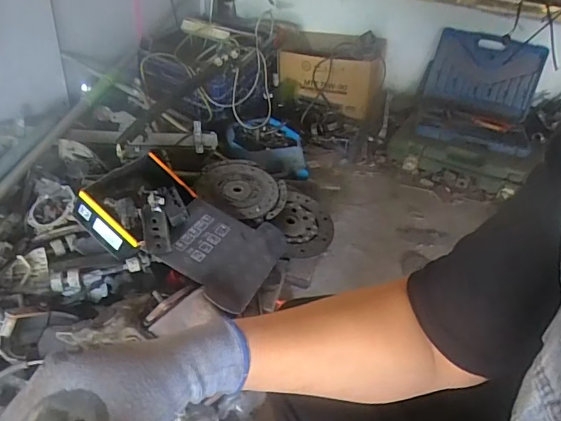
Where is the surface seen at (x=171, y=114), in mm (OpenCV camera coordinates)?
(-328, -288, 1359)

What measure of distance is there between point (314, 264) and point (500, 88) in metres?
1.031

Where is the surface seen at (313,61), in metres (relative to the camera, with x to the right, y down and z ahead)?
(0.121, -0.540, 1.648)

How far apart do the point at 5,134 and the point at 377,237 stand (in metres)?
0.990

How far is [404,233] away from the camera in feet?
4.206

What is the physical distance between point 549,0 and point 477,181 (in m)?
0.556

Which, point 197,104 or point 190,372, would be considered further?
point 197,104

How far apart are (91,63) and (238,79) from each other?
444 mm

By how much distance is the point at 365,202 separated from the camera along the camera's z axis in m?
1.340

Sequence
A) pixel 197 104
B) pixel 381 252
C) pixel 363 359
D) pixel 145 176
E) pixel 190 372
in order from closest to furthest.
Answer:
1. pixel 190 372
2. pixel 363 359
3. pixel 145 176
4. pixel 381 252
5. pixel 197 104

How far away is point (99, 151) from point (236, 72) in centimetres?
50.2

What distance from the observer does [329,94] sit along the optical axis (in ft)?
5.443

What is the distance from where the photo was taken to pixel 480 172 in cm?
144.5

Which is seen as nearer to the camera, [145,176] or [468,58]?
[145,176]

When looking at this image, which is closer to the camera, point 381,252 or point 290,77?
point 381,252

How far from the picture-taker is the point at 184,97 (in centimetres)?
136.6

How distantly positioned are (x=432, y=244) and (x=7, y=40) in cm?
115.5

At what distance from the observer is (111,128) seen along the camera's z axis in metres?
1.245

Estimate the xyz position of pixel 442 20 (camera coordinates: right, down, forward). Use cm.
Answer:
(54.0, -63.6, 151.9)

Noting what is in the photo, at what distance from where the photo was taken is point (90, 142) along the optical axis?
117.4 centimetres

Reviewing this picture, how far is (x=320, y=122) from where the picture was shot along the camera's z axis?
1639 millimetres

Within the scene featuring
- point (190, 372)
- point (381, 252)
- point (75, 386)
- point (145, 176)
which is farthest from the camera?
point (381, 252)

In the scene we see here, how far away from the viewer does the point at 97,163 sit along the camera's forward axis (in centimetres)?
109.4
